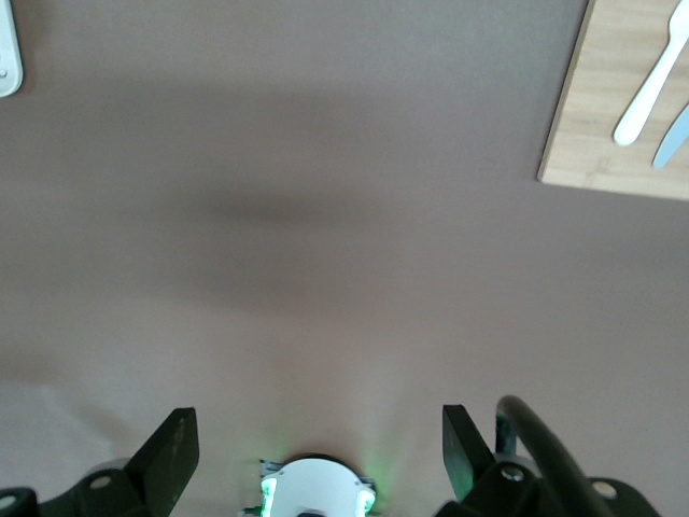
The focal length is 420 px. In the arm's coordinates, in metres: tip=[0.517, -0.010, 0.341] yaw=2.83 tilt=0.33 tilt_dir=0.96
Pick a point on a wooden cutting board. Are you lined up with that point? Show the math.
Wooden cutting board: pixel (622, 37)
Where the gripper would land: (363, 185)
Gap right in the image ~ 0.240 m
Gap up in the image ~ 0.147 m
Image right, in the arm's axes = (cos(yaw), sin(yaw)) = (cos(2.83), sin(2.83)) = (-0.952, 0.307)
Image up, in the arm's axes = (-sin(yaw), cos(yaw)) = (-0.307, -0.952)
Move = gap right * image right + gap up * image up = 0.240 * (-0.952, 0.307) + 0.147 * (-0.307, -0.952) = (-0.274, -0.066) m
Target = tip + move = (0.517, -0.010) + (-0.274, -0.066) = (0.243, -0.076) m
Distance to move = sqrt((-0.274)**2 + (-0.066)**2) = 0.282 m
Lined up (within 0.02 m)? 0.282 >= 0.02, so no
